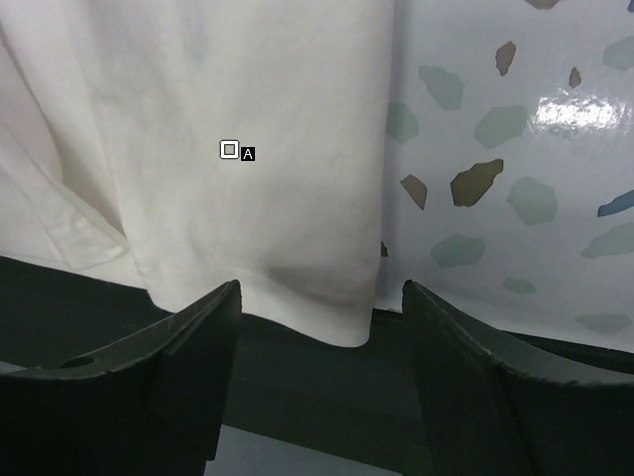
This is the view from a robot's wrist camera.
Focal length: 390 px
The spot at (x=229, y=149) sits 0.07 m from the gripper's fingertips.
